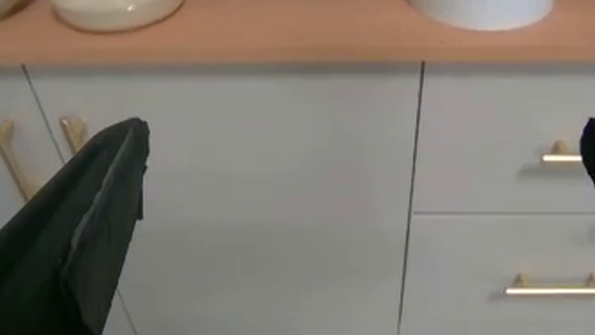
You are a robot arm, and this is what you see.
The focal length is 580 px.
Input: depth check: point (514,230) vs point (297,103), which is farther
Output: Point (514,230).
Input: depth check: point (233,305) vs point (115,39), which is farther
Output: Point (233,305).
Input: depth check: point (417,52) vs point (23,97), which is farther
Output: Point (23,97).
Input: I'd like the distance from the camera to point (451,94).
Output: 54.5 centimetres.
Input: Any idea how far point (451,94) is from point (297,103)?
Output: 14.8 centimetres.
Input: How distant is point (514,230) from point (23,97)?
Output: 55.7 centimetres.
